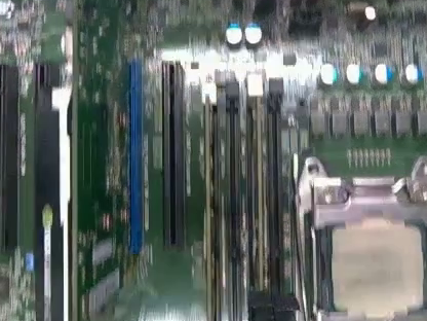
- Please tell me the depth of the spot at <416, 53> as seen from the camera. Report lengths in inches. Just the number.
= 8
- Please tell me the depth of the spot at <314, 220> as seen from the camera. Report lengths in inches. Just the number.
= 8
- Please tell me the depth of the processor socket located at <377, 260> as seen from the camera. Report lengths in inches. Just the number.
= 7
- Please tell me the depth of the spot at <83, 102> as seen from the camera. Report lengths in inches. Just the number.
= 5
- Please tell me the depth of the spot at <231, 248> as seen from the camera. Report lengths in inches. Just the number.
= 8
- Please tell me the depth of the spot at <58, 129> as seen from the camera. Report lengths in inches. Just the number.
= 5
